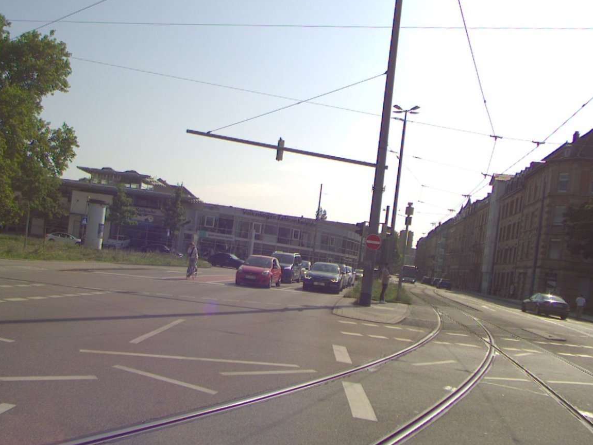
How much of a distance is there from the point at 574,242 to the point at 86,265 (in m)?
45.6

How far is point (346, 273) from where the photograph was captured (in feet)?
109

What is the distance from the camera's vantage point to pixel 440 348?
10752 mm

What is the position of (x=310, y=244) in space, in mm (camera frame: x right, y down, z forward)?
(1932, 3234, 77165)

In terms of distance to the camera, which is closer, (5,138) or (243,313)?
(243,313)

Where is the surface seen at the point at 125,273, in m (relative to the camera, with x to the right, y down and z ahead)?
(-7.07, 2.00, 20.31)

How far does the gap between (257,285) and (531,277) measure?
1917 inches

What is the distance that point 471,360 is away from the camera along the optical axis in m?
9.75

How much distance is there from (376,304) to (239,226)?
173 ft

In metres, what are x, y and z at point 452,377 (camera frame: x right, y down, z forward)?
(2.32, 2.24, 7.77)

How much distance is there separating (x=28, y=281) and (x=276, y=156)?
11469 mm

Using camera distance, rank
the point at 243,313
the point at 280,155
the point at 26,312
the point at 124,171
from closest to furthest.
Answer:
the point at 26,312 < the point at 243,313 < the point at 280,155 < the point at 124,171

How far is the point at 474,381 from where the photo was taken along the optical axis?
25.2 ft

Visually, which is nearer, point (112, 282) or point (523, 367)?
point (523, 367)

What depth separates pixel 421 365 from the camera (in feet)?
27.6

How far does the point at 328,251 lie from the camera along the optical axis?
79102 millimetres

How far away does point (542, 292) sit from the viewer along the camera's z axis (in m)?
58.3

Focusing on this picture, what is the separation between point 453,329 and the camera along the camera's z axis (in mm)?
15053

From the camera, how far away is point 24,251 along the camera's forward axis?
21855 mm

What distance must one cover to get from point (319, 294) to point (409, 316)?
5625 millimetres

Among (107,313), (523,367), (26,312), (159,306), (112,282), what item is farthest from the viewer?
(112,282)

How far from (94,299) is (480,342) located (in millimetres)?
9253

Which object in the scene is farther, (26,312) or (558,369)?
(558,369)
